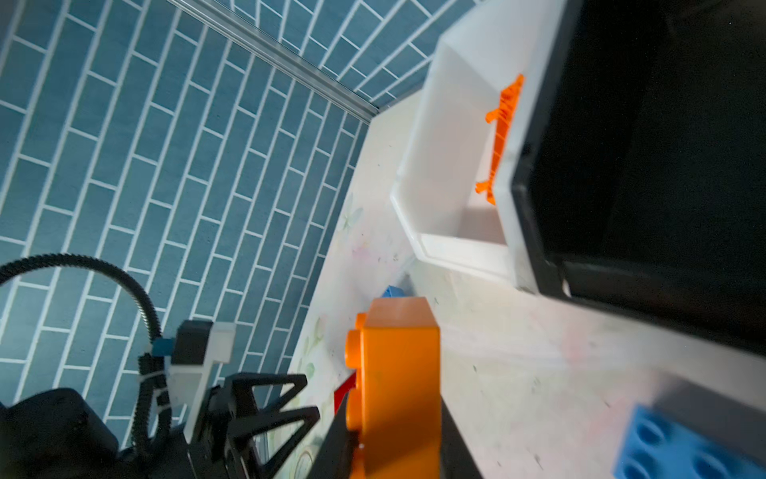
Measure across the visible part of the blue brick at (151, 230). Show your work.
Physical size ≈ 11.6 cm
Endpoints: (140, 268), (159, 206)
Apparent size = √((159 - 140)² + (268 - 206)²) = 65 px
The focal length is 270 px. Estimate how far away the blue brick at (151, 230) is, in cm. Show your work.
Distance from the camera = focal length × physical size / apparent size = 270 × 11.6 / 65 = 48.2 cm
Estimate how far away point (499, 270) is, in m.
0.17
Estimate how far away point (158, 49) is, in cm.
46.9
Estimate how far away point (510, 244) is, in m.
0.15
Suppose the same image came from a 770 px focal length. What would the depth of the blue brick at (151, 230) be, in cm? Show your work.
Distance from the camera = focal length × physical size / apparent size = 770 × 11.6 / 65 = 137.4 cm
